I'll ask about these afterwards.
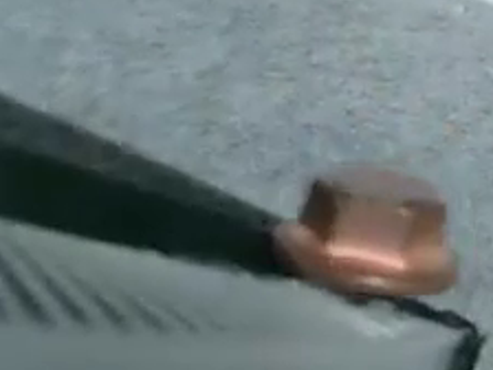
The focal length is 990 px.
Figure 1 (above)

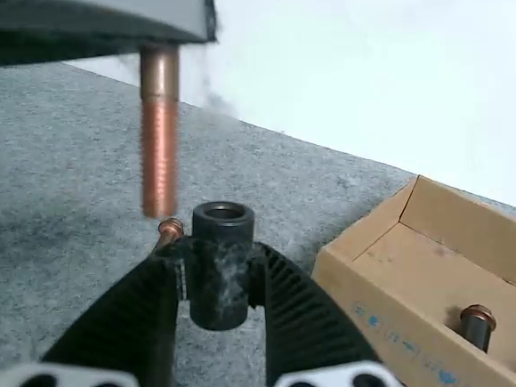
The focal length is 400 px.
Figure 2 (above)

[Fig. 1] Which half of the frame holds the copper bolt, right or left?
Right
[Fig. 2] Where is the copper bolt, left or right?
Left
